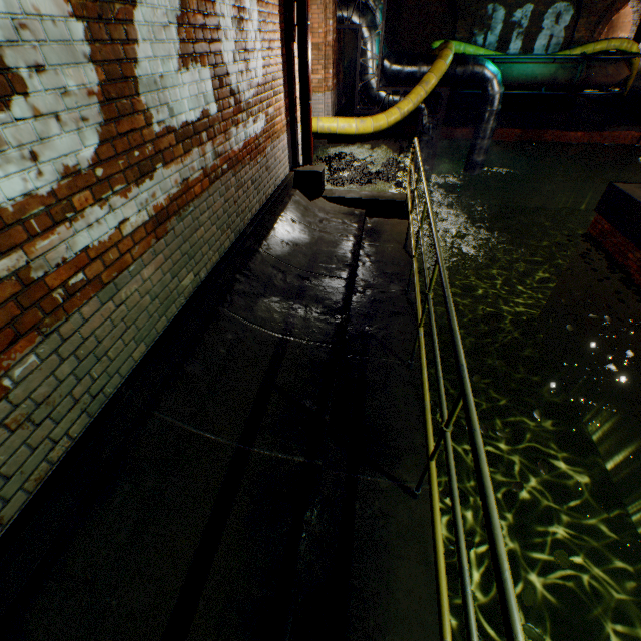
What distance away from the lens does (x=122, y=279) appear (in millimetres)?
2207

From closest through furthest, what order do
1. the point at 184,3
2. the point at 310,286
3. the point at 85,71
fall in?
the point at 85,71, the point at 184,3, the point at 310,286

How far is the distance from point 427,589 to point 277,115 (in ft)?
19.2

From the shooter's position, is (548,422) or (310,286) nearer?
(310,286)

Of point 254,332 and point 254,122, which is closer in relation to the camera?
point 254,332

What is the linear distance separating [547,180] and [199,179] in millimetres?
19062

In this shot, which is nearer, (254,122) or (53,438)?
(53,438)

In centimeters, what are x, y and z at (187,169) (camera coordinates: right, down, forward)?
(-116, -132, 281)

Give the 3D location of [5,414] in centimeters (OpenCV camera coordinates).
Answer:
(-153, 46, 156)

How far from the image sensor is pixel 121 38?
198 cm

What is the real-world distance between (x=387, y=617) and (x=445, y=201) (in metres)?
19.0

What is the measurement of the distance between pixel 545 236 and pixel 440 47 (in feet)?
35.6

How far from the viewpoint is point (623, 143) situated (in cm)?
1482

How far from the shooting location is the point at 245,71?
12.2ft

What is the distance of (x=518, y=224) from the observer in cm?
1672

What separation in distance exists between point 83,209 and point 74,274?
1.25 feet

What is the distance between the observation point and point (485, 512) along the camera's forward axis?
1.12 meters

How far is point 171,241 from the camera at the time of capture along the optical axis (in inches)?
106

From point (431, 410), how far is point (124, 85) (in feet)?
28.7

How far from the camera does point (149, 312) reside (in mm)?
2523

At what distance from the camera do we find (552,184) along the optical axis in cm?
1623

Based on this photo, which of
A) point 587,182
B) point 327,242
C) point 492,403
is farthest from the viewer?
point 587,182

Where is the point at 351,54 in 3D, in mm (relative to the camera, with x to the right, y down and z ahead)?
(1198, -10429, 12570)
